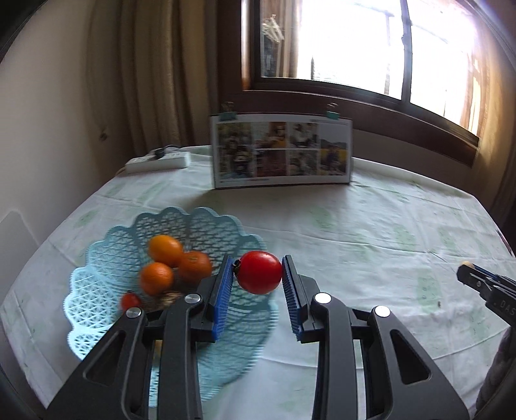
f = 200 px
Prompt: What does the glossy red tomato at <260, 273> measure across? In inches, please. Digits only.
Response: 1.1

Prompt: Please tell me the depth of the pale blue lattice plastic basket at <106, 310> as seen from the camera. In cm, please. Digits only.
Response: 15.1

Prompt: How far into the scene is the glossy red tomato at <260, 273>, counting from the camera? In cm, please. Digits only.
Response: 11.5

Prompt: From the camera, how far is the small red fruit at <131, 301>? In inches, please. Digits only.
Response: 6.2

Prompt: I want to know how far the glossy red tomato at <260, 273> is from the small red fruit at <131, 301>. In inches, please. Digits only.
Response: 5.8

